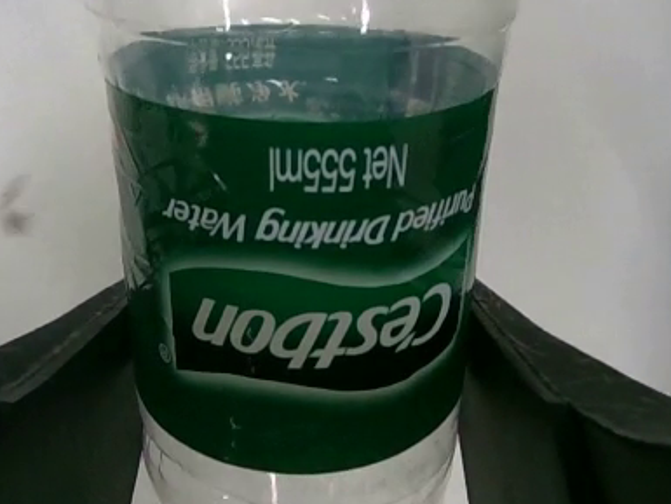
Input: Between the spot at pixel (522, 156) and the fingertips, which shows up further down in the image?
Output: the fingertips
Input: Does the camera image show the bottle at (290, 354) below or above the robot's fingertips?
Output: below
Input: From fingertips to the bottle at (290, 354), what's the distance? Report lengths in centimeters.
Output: 5.1 cm
